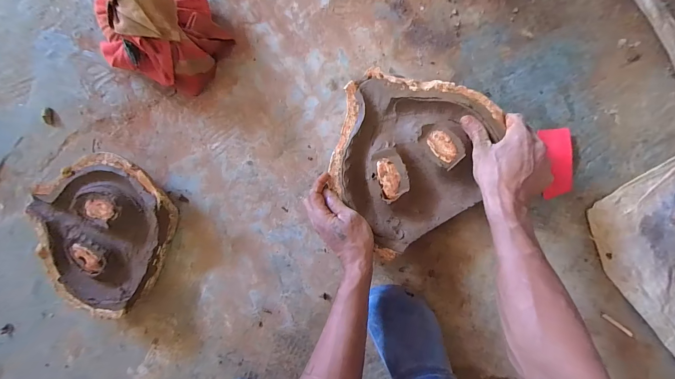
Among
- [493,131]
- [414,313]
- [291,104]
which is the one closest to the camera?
[493,131]

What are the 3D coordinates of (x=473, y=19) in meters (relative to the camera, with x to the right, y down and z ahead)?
(0.220, -0.275, 0.485)

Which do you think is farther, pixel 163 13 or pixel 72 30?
pixel 72 30

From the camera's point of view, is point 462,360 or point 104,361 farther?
point 104,361

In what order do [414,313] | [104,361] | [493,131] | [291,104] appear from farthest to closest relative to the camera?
[104,361] > [291,104] > [414,313] > [493,131]

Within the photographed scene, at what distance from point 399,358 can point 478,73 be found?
466mm

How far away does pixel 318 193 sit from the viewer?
17.82 inches

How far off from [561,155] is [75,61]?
0.86 metres

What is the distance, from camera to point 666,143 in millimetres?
460

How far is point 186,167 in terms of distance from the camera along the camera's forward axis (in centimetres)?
55.8

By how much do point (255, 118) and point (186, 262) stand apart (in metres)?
0.30

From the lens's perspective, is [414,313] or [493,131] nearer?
[493,131]

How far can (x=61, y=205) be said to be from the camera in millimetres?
550

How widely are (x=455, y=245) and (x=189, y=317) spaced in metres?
0.51

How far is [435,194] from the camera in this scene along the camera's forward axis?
1.549ft

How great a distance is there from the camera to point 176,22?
0.46 metres

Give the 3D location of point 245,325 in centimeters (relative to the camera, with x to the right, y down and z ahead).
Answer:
(-16.9, 25.0, 55.4)

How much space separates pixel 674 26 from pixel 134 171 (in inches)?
33.46

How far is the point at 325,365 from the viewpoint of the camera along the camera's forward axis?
1.216ft

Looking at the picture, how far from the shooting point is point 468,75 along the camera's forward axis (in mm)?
491

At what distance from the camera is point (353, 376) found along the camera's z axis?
0.38m

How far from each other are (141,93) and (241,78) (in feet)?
0.64

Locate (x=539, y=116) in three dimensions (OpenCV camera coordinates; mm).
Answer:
(323, -117, 482)
